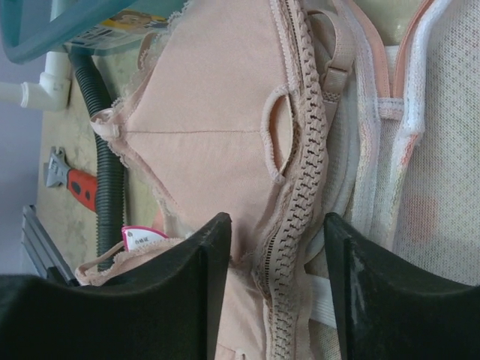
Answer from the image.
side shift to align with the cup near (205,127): Left 0.036 m
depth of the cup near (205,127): 0.161 m
